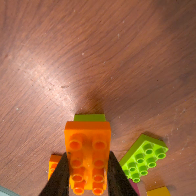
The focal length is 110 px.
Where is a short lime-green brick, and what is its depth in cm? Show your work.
Position in the image: (89, 117)
Endpoints: (74, 117), (105, 117)
Span in the image = 105 - 74 = 31 px
Real span ≈ 3.1 cm
Distance from the camera = focal length × real span / span in the image = 110 × 3.1 / 31 = 11.0 cm
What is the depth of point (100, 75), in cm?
9.8
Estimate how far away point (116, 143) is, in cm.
13.3
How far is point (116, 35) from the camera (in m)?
0.084
